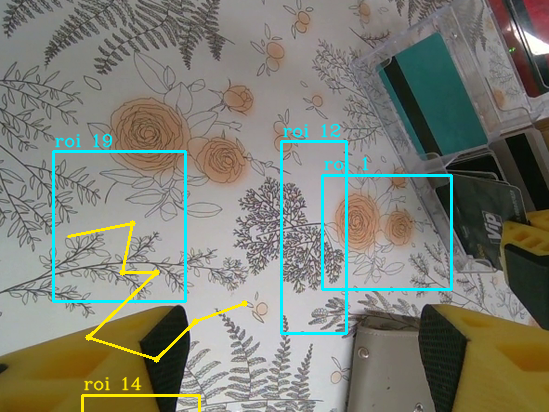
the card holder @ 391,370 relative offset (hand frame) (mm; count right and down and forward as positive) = (+61, +142, +94)
